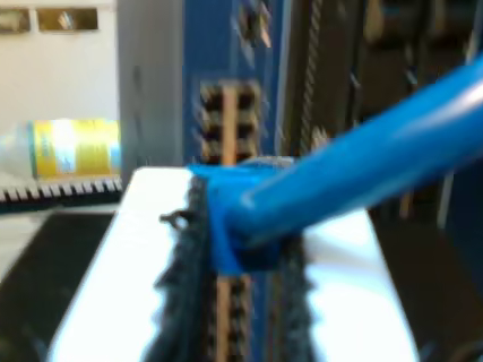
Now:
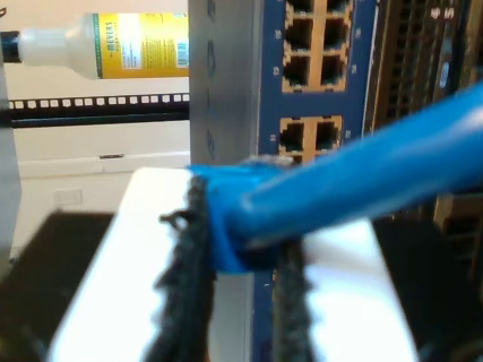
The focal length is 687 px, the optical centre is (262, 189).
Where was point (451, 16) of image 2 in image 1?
hidden
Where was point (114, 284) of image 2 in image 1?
on the gripper
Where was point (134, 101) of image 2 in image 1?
[67, 189]
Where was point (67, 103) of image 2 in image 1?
[1, 195]
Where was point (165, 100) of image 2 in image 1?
[98, 186]
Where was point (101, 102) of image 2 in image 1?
[34, 192]
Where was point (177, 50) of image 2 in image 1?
[109, 153]
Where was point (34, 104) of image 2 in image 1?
out of view
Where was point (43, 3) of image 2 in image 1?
out of view
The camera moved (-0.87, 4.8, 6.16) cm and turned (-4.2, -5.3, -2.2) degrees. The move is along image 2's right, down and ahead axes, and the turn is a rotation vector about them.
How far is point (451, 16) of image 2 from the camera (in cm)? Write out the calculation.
Same point in image 1: hidden, so can't triangulate
Depth by eye ≈ 26.6 cm
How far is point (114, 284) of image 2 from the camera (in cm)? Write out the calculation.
Same point in image 1: it moves with the camera, so can't triangulate
Depth by eye ≈ 7.8 cm
